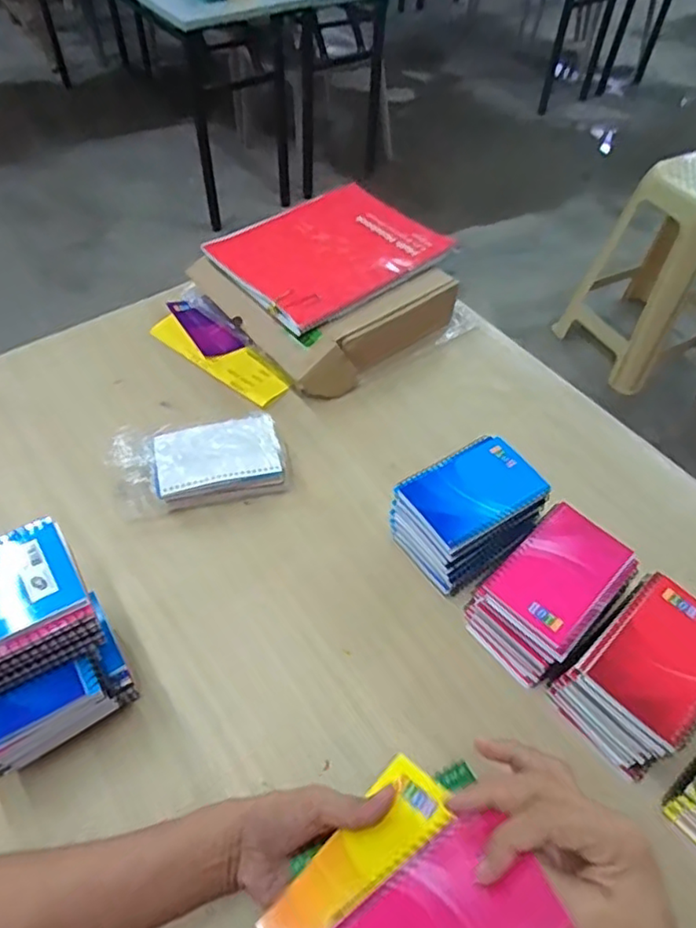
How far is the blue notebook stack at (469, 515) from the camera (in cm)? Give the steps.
Edge pixels: (409, 558), (523, 457)
True size ≈ 15.4 cm
Size in the image = √((523 - 409)² + (558 - 457)²) = 152 px
Focal length ≈ 630 px
Distance from the camera = focal length · true size / size in the image = 630 · 15.4 / 152 = 63.8 cm
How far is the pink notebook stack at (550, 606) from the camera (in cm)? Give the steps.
Edge pixels: (610, 534), (494, 658)
True size ≈ 15.9 cm
Size in the image = √((610 - 494)² + (658 - 534)²) = 170 px
Distance from the camera = focal length · true size / size in the image = 630 · 15.9 / 170 = 58.9 cm
